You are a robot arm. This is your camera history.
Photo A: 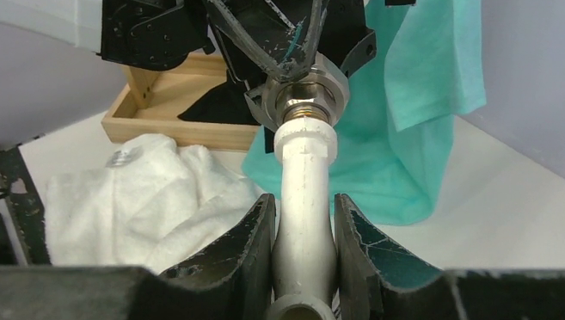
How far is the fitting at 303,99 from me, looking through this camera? Approximately 16.0 centimetres
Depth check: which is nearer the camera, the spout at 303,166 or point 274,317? Point 274,317
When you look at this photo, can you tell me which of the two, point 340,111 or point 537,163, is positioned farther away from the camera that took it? Point 537,163
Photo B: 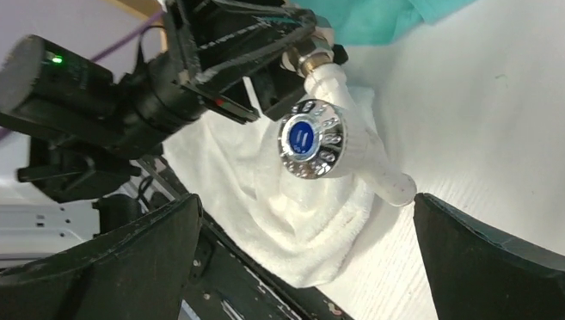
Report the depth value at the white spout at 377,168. Approximately 19.7 centimetres
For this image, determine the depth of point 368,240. Approximately 42.1 centimetres
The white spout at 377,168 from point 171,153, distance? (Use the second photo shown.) Approximately 48.5 centimetres
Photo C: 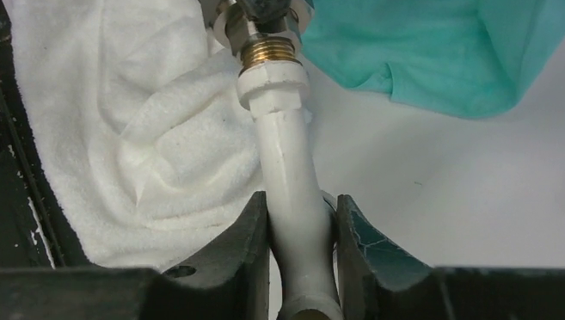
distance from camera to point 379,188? Approximately 38.9 centimetres
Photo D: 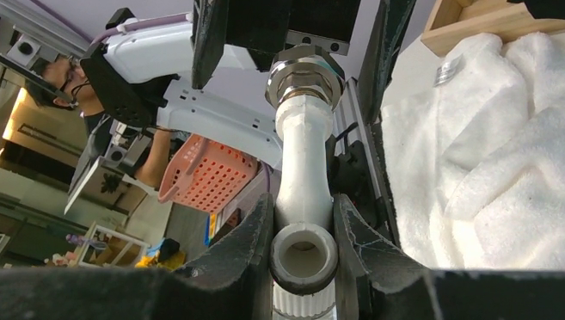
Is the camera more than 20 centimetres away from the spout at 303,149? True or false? False
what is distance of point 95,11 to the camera Approximately 75.6 centimetres
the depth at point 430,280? Approximately 3.8 centimetres
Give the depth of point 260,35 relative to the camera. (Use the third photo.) Approximately 12.4 centimetres
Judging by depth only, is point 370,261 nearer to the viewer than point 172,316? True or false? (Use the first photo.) False
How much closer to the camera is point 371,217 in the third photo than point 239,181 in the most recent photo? 65.6 centimetres
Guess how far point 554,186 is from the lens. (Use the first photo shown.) Approximately 58.3 centimetres
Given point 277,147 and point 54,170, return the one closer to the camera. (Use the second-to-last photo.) Point 277,147
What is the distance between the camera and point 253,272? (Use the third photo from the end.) Approximately 52.1 centimetres
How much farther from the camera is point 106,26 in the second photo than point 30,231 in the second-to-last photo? 35.3 centimetres
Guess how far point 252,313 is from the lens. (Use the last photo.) Approximately 7.7 centimetres
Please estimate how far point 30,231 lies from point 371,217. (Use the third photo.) Approximately 33.6 centimetres
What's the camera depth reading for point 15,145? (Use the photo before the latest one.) Approximately 41.6 centimetres
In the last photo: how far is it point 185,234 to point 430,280 Approximately 424.8 centimetres
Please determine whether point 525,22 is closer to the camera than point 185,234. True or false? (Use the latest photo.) True
